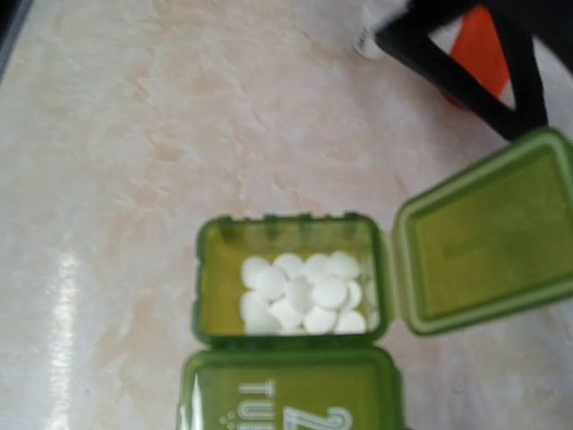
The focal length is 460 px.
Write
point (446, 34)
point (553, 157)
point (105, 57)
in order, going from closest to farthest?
point (553, 157) < point (105, 57) < point (446, 34)

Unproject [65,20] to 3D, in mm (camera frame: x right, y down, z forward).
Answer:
(-195, -175, 369)

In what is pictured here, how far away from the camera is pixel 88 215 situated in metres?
0.270

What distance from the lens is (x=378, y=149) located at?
32.0cm

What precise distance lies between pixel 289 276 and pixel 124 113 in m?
0.259

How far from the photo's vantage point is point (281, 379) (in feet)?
0.257

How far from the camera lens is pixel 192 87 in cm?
33.5

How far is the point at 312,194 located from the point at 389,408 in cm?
22.4

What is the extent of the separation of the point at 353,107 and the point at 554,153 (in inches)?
11.19

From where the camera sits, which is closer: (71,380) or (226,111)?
(71,380)

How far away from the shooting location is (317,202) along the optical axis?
291 millimetres

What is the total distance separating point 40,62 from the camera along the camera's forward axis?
13.32 inches

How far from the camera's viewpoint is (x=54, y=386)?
8.52 inches

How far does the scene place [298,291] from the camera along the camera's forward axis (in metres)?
0.099

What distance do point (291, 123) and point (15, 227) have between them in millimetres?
198

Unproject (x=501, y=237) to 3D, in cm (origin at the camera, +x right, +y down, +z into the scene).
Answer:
(3.6, 0.4, 7.1)

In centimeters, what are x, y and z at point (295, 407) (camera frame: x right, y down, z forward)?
(0.2, 3.3, 7.6)

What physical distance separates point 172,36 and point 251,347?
0.343 meters

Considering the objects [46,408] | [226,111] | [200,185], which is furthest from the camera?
[226,111]

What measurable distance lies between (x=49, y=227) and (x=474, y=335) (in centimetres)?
26.6

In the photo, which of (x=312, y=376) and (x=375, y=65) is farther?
(x=375, y=65)

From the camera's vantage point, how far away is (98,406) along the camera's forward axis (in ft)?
0.703

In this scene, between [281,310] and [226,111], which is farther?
[226,111]
